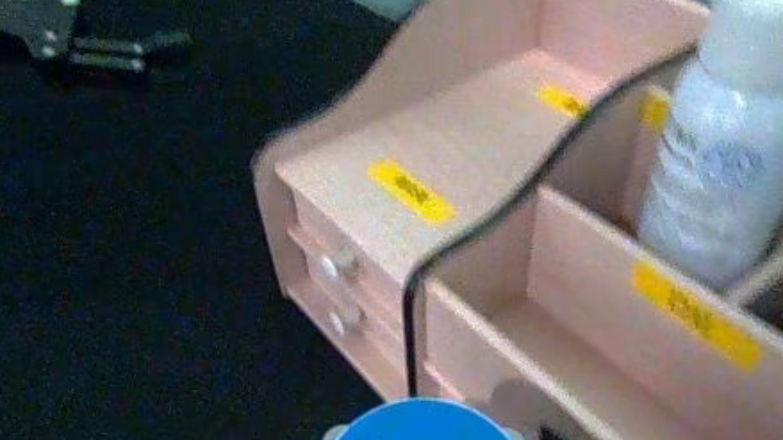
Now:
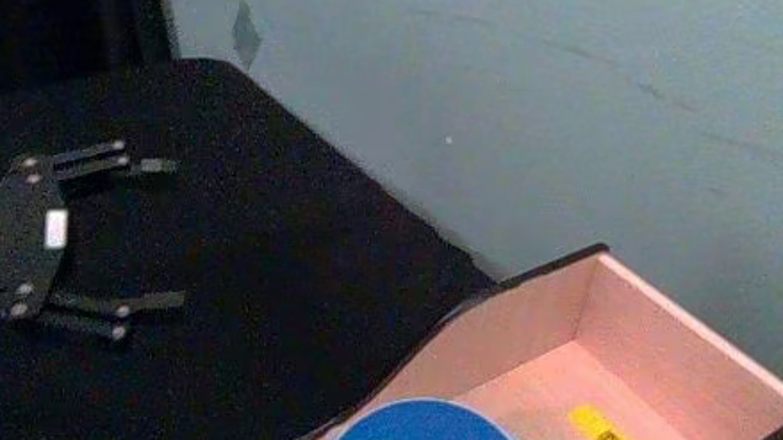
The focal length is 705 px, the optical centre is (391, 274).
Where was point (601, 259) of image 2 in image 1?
out of view
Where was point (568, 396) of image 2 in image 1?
[535, 85]
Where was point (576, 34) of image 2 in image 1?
out of view
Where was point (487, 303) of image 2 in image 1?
out of view
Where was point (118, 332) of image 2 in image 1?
[136, 65]
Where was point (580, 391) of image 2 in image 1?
[546, 81]
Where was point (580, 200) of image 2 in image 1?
out of view
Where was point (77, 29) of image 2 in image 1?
out of view
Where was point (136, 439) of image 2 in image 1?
[165, 207]
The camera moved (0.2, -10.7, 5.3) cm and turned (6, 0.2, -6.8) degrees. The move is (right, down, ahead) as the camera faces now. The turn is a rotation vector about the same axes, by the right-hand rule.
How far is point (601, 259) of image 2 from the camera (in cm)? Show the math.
In image 1: out of view, so can't triangulate
Estimated depth ~ 31.7 cm
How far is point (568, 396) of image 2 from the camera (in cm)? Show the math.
In image 1: (535, 85)
Lens distortion: small
With the camera's turn undone = (535, 85) rotated by (-6, -0.2, 6.8) degrees = (546, 180)
Disparity in y = 180 - 396 = -216 px
Pixels from centre = 180 - 274 = -94 px
Depth = (focal length * move down - pixels from centre * move ahead) / disparity = (705 * (-10.7) - (-94) * 5.3) / (-216) = (-7543.5 - (-498.2)) / (-216) = -7045.3 / (-216) = 32.6 cm
